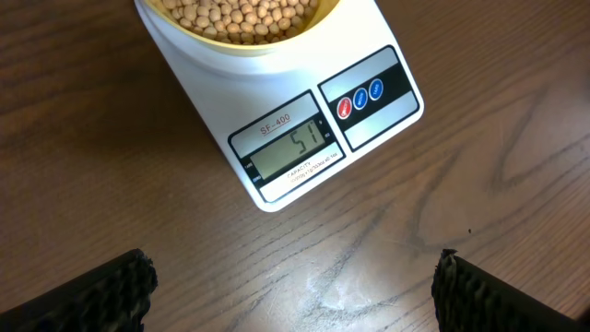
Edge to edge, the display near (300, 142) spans 18 millimetres.
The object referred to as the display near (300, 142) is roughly 52 millimetres long.
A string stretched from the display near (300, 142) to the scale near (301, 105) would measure 26 millimetres.
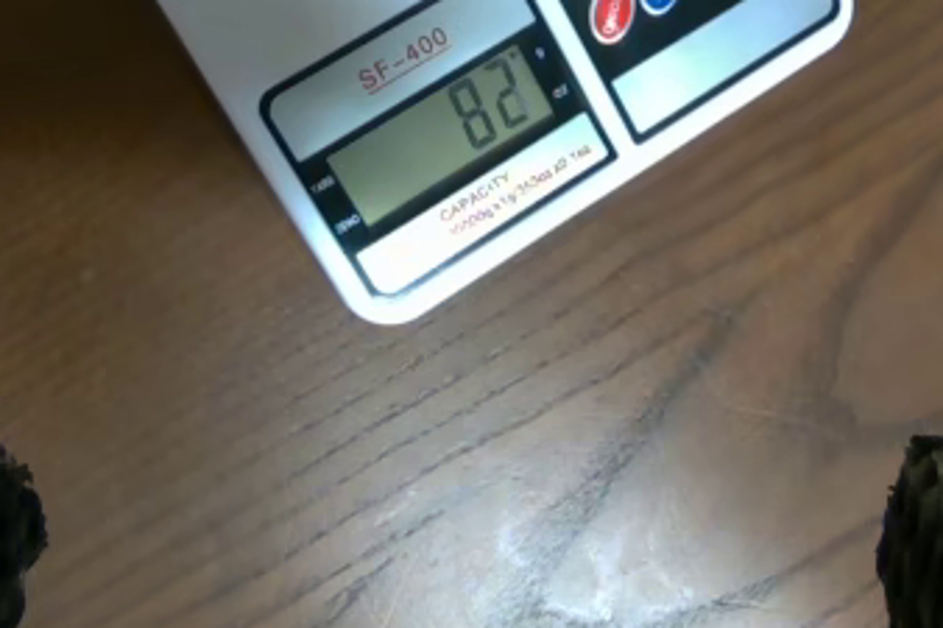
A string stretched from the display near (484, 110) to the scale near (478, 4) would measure 24 millimetres.
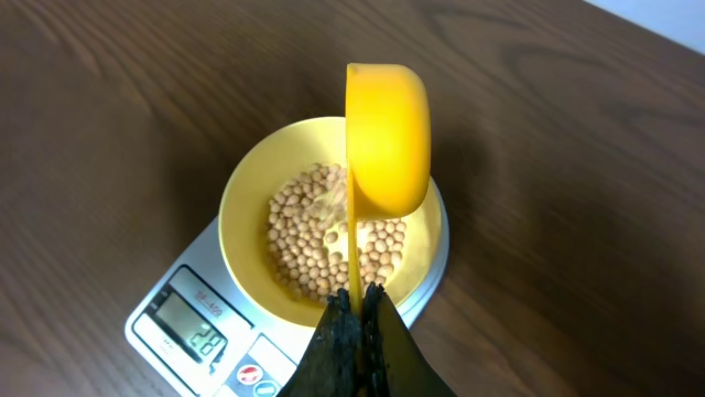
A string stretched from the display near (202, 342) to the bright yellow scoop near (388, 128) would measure 199 millimetres.
